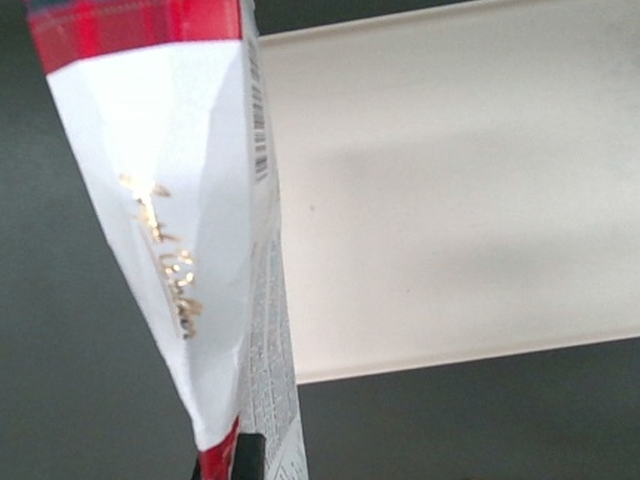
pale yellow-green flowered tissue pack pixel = pale yellow-green flowered tissue pack not found
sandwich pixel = no sandwich visible
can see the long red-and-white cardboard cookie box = Y
